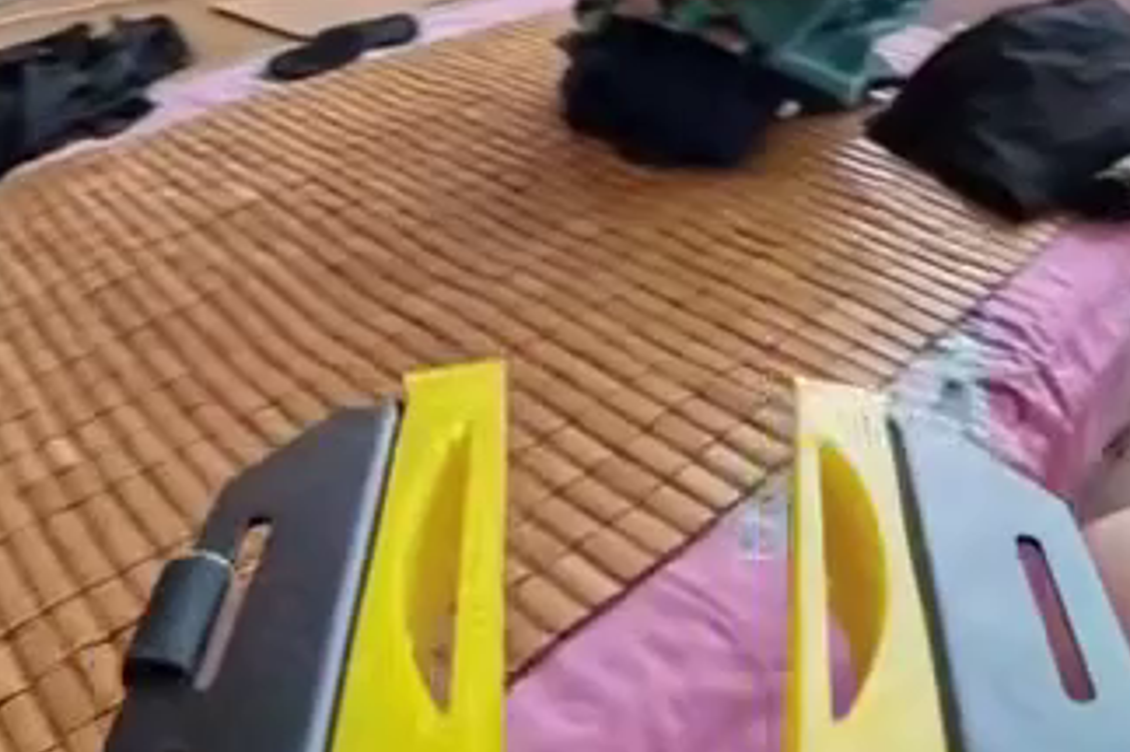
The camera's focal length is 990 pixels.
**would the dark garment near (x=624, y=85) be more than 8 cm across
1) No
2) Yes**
2

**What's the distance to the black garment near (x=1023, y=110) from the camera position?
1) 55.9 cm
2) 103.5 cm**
2

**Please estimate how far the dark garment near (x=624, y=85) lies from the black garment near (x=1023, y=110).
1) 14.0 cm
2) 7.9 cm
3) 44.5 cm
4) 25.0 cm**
3

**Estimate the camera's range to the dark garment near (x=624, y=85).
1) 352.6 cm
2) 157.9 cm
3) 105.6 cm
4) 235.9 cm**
3

